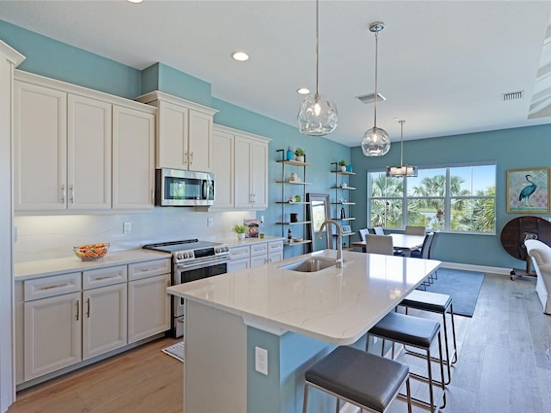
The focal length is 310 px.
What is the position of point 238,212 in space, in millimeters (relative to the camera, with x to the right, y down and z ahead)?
(-562, 89, 4800)

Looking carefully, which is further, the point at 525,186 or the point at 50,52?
the point at 525,186

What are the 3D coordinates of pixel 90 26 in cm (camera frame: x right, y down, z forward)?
(-156, -152, 269)

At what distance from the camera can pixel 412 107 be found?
476cm

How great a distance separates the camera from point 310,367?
4.99 ft

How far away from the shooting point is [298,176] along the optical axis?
6097 millimetres

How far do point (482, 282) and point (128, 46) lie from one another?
628 cm

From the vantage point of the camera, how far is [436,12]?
2.39 m

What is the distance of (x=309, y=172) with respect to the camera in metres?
6.37

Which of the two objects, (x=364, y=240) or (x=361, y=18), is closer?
(x=361, y=18)

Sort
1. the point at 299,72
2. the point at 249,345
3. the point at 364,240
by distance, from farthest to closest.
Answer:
1. the point at 364,240
2. the point at 299,72
3. the point at 249,345

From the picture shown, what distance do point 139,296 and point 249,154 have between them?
246 cm

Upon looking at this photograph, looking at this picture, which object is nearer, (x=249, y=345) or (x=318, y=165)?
(x=249, y=345)

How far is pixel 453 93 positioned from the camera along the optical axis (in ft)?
13.7

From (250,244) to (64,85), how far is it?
257 centimetres

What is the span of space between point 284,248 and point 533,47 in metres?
4.20

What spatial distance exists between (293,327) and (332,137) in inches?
238

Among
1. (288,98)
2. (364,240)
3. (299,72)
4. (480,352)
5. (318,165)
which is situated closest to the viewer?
(480,352)

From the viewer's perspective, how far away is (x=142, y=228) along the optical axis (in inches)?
140

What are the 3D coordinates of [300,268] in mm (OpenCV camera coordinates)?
(224, 548, 2747)

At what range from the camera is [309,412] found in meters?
1.71

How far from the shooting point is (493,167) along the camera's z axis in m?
6.27

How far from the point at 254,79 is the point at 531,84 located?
11.3 ft
